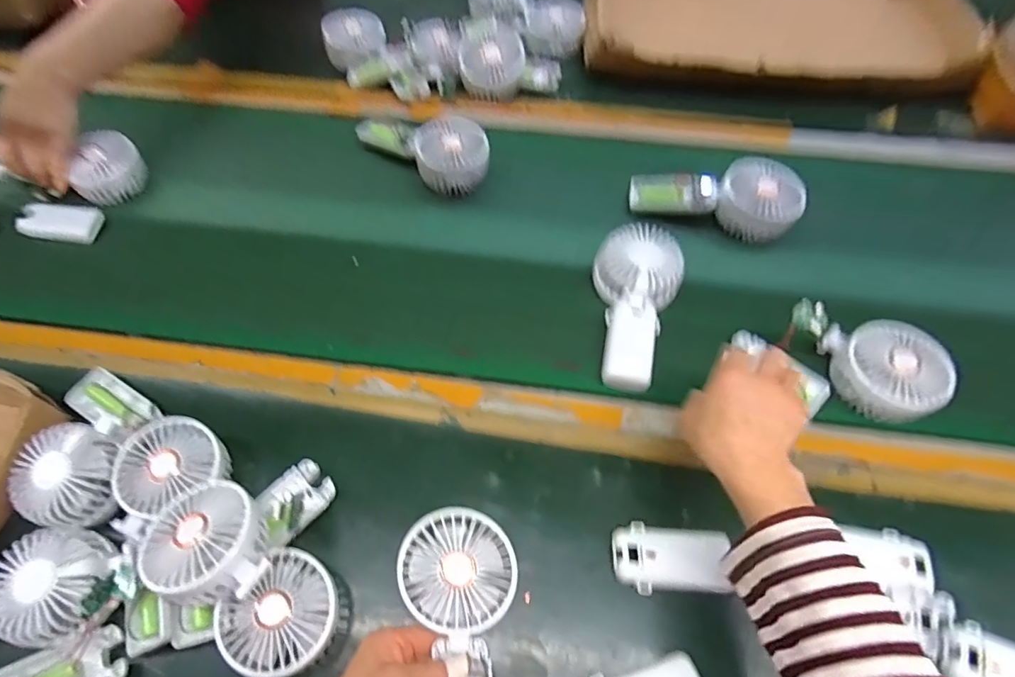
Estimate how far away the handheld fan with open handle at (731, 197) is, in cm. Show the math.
Endpoints: (628, 199), (807, 199)
Physical size ≈ 20.7 cm
Size in pixels = 807 - 628 = 179 px
Focal length ≈ 510 px
Distance = focal length · physical size / size in pixels = 510 · 20.7 / 179 = 59.0 cm
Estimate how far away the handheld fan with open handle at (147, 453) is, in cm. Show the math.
Endpoints: (92, 369), (165, 506)
Physical size ≈ 13.9 cm
Size in pixels = √((165 - 92)² + (506 - 369)²) = 155 px
Distance = focal length · physical size / size in pixels = 510 · 13.9 / 155 = 45.7 cm
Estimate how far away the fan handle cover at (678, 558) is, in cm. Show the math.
Endpoints: (611, 548), (730, 547)
Physical size ≈ 9.7 cm
Size in pixels = √((730 - 611)² + (548 - 547)²) = 119 px
Distance = focal length · physical size / size in pixels = 510 · 9.7 / 119 = 41.6 cm
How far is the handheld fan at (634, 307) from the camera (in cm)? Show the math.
Endpoints: (653, 224), (603, 385)
Physical size ≈ 17.1 cm
Size in pixels = √((653 - 603)² + (385 - 224)²) = 169 px
Distance = focal length · physical size / size in pixels = 510 · 17.1 / 169 = 51.6 cm
